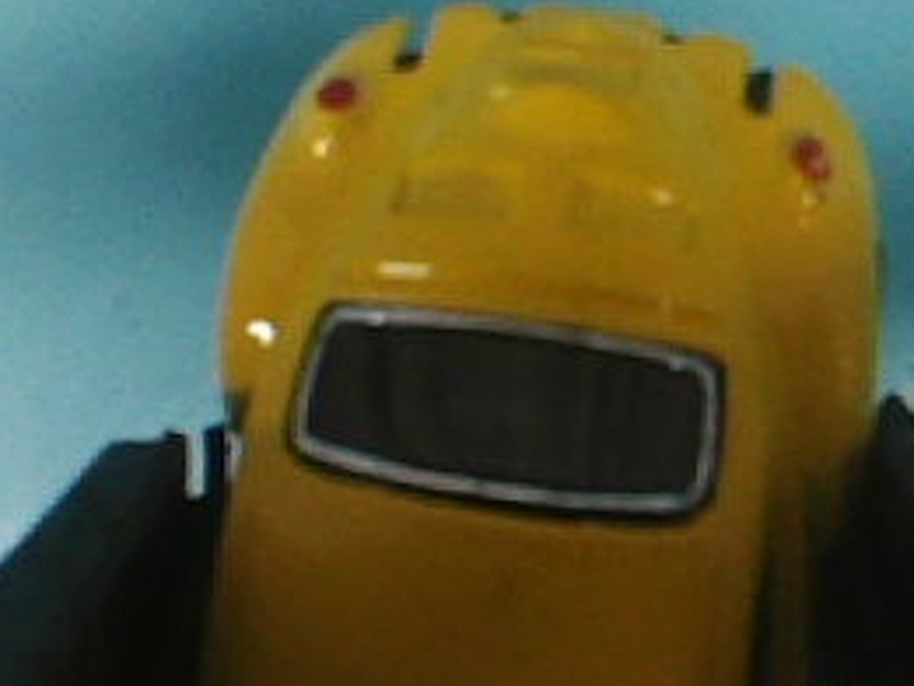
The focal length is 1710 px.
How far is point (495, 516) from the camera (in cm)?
10.1
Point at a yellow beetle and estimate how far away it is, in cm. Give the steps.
Location: (555, 299)
Endpoints: (224, 529), (811, 565)
Span in the image = √((811 - 224)² + (565 - 529)²) = 588 px
Real span ≈ 3.8 cm
Distance from the camera = focal length · real span / span in the image = 1710 · 3.8 / 588 = 11.1 cm
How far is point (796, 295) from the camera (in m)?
0.111
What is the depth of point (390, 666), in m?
0.100
